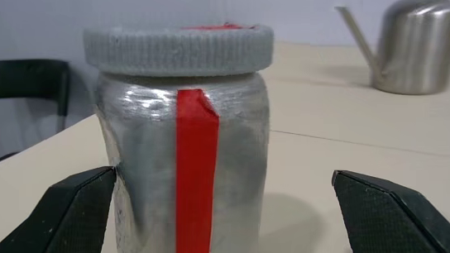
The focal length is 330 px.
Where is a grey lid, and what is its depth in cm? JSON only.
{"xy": [225, 50], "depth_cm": 7.9}
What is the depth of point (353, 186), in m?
0.092
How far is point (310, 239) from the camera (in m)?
0.166
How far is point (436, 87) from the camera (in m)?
0.387
